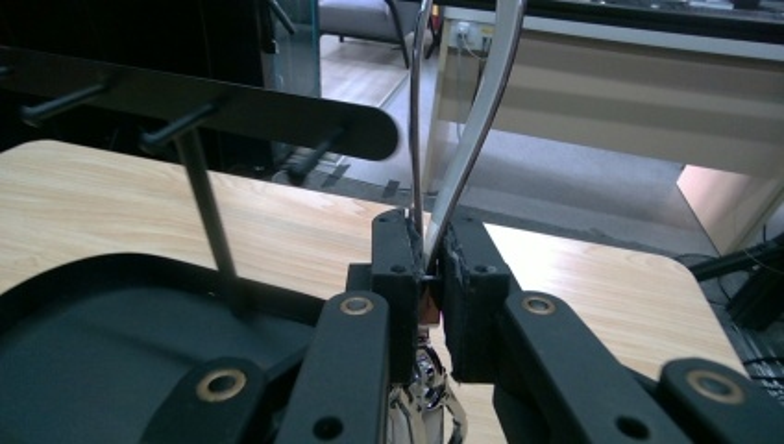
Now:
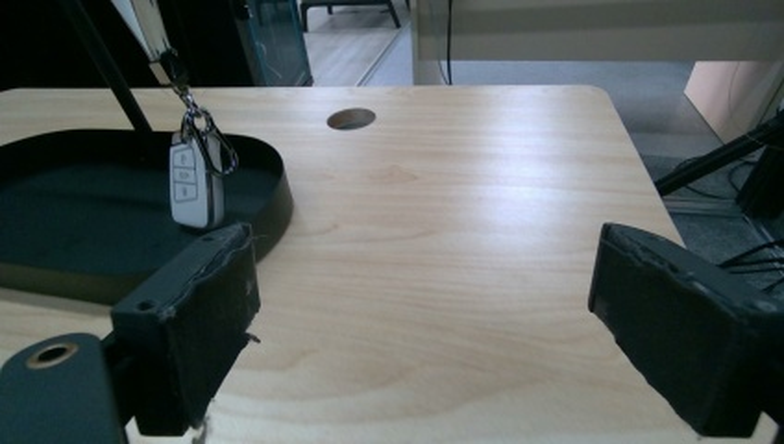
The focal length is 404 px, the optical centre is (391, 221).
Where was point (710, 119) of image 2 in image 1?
[702, 216]
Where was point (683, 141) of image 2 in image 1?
[675, 234]
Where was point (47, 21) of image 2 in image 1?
[67, 29]
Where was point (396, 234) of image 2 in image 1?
out of view
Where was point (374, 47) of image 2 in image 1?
[383, 85]
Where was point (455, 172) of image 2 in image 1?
hidden
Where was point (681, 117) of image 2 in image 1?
[674, 208]
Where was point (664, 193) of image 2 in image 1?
hidden
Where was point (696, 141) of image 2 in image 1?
[687, 236]
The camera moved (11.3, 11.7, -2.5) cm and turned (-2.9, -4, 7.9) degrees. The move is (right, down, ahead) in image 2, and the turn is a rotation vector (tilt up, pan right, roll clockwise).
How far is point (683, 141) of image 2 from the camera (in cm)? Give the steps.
In image 1: (675, 234)
Lens distortion: small
With the camera's turn undone = (675, 234) rotated by (2.9, 4, -7.9) degrees = (718, 170)
Shift in x = 718 − 683 = 35 px
Pixels from centre = 718 − 391 = 327 px
Depth = (focal length × move right − pixels from centre × move ahead) ÷ shift = (404 × 11.3 − 327 × (-2.5)) ÷ 35 = (4565.2 − (-817.5)) ÷ 35 = 5382.7 ÷ 35 = 153.8 cm
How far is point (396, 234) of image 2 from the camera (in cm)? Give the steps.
In image 1: out of view, so can't triangulate
Depth ≈ 26.5 cm
